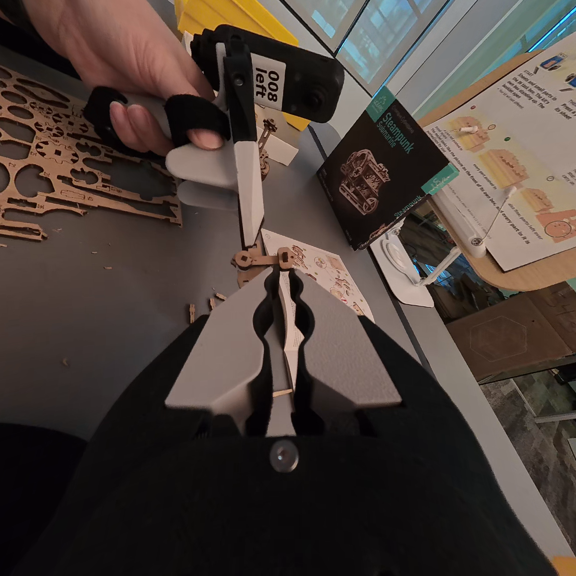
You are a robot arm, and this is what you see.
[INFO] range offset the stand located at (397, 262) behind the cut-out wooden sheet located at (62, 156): 302 mm
